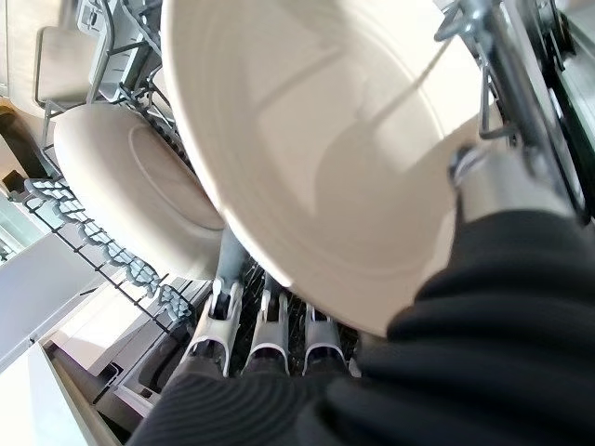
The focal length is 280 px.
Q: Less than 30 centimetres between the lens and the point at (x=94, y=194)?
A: Yes
